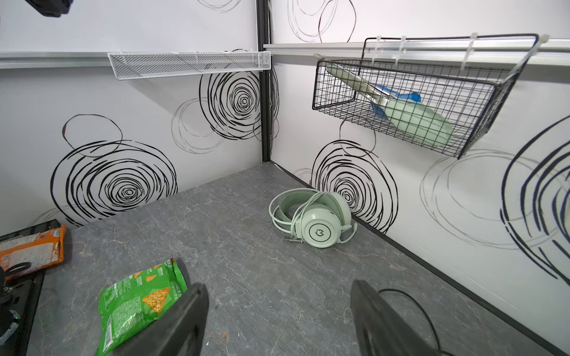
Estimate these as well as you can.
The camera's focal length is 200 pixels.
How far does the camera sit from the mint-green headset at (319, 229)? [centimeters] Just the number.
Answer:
47.2
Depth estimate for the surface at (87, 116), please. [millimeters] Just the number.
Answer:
539
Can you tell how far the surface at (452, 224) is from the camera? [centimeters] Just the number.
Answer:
44.5
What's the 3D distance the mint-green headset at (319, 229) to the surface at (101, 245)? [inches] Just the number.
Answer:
21.7
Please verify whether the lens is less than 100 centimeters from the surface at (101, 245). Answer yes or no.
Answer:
Yes
